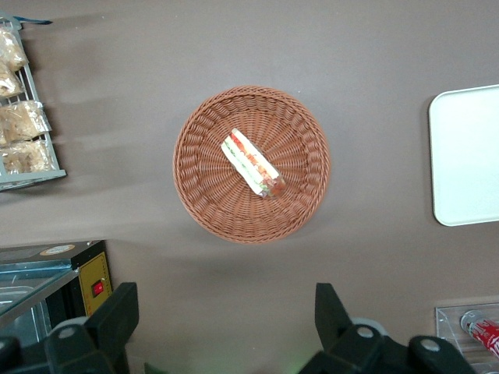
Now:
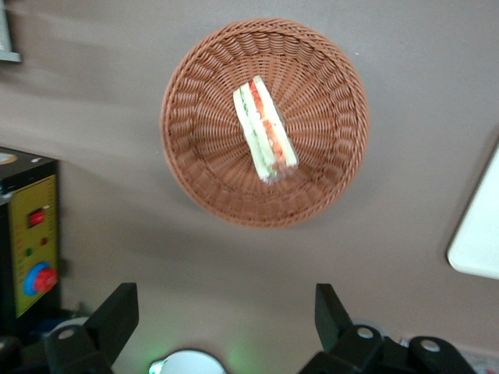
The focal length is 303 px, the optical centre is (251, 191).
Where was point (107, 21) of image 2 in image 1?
[120, 128]
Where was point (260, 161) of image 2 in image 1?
[253, 183]
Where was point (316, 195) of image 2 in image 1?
[307, 199]
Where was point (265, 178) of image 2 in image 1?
[260, 193]
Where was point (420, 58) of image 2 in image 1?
[344, 80]
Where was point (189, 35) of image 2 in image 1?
[178, 118]
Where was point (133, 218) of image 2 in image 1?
[172, 269]
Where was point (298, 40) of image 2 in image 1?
[253, 96]
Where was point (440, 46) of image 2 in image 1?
[354, 67]
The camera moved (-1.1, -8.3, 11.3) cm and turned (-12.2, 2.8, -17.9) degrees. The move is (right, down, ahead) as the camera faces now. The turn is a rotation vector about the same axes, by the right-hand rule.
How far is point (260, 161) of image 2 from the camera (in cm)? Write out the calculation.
Match in image 1: (253, 183)
Lens distortion: small
With the camera's turn undone = (253, 183) rotated by (12.2, -2.8, 17.9) degrees = (251, 117)
Parallax in y = 117 - 161 = -44 px
Pixels from centre = 117 - 191 = -74 px
Depth = (focal length * move down - pixels from centre * move ahead) / parallax = (303 * (-8.3) - (-74) * 11.3) / (-44) = (-2514.9 - (-836.2)) / (-44) = -1678.7 / (-44) = 38.2 cm
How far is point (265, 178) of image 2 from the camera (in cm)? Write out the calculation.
Match in image 1: (260, 193)
Lens distortion: small
With the camera's turn undone = (260, 193) rotated by (12.2, -2.8, 17.9) degrees = (255, 129)
Parallax in y = 129 - 178 = -49 px
Pixels from centre = 129 - 191 = -62 px
Depth = (focal length * move down - pixels from centre * move ahead) / parallax = (303 * (-8.3) - (-62) * 11.3) / (-49) = (-2514.9 - (-700.6)) / (-49) = -1814.3 / (-49) = 37.0 cm
